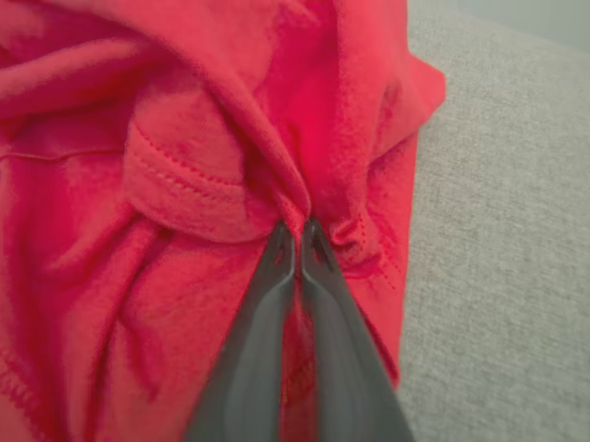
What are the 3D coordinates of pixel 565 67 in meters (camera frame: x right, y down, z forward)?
(0.189, -0.107, 0.202)

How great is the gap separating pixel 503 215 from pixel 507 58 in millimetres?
151

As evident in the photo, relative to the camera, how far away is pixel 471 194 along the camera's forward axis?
12.6 centimetres

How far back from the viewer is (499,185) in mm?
131

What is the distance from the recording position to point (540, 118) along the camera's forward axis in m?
0.162

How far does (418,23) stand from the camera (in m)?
0.224

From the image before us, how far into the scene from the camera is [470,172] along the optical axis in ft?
0.439

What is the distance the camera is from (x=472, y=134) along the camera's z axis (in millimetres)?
149

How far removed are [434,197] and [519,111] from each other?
0.096m

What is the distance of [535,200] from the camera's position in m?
0.128

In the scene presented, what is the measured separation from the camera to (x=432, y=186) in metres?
0.124

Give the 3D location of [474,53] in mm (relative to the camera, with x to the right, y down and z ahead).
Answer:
(122, -114, 199)

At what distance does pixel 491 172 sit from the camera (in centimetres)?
13.5

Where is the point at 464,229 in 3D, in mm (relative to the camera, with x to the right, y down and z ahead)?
(61, 3, 109)

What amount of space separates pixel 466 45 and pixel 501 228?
16.4 cm
